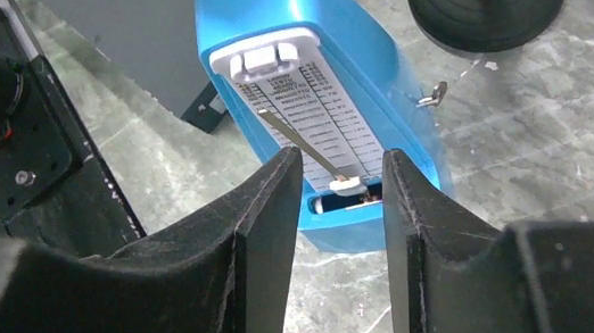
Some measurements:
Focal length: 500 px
<question>What lateral offset separates the small blue metronome at column 306, row 65 from the gripper's fingertips?</question>
<answer>Best guess: 1.1 cm left.</answer>
<question>What's the distance from my viewpoint to the small blue metronome at column 306, row 65?</question>
<answer>Around 15.3 cm.</answer>
